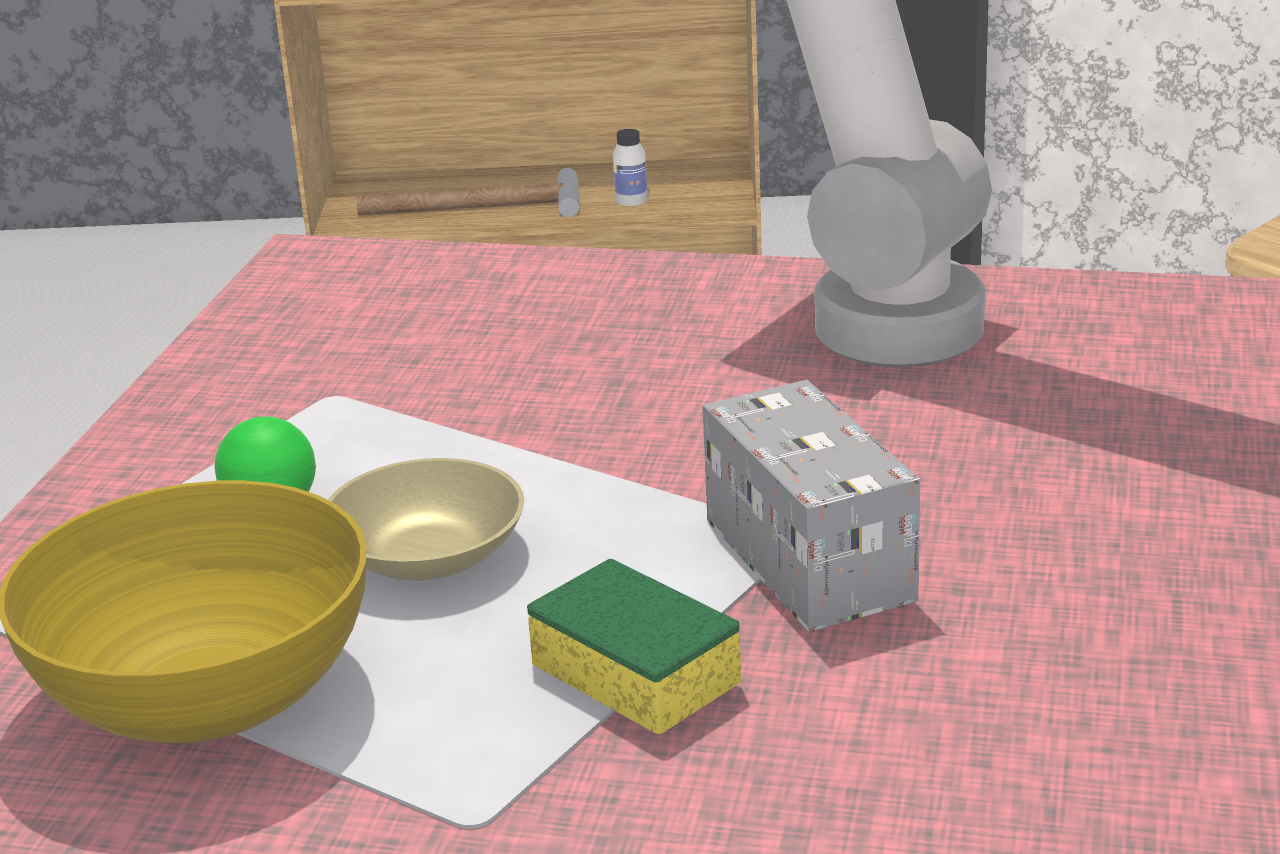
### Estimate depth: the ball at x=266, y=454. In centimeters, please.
116.0 cm

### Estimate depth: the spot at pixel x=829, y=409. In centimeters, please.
111.5 cm

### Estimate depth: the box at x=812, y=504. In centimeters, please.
102.8 cm

